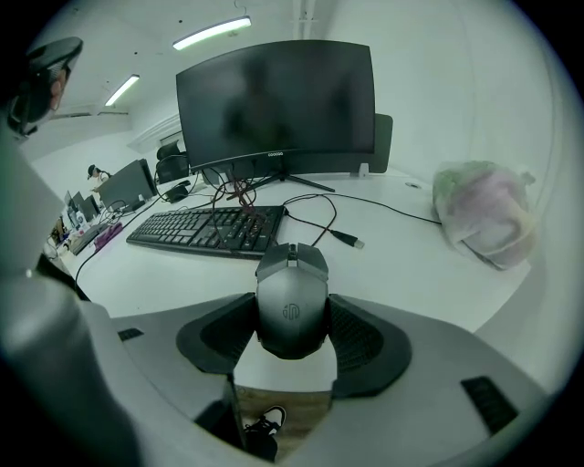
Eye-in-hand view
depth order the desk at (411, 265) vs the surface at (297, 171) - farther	The surface at (297, 171)
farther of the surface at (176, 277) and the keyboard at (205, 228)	The keyboard at (205, 228)
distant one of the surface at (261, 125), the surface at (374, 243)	The surface at (261, 125)
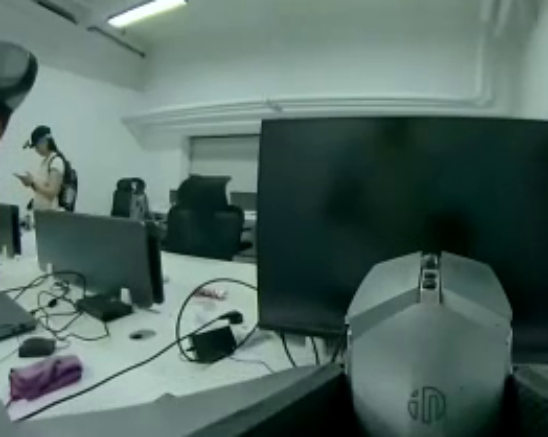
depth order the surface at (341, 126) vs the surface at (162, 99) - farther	The surface at (162, 99)
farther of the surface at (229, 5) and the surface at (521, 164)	The surface at (229, 5)
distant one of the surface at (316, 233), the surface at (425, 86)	The surface at (425, 86)
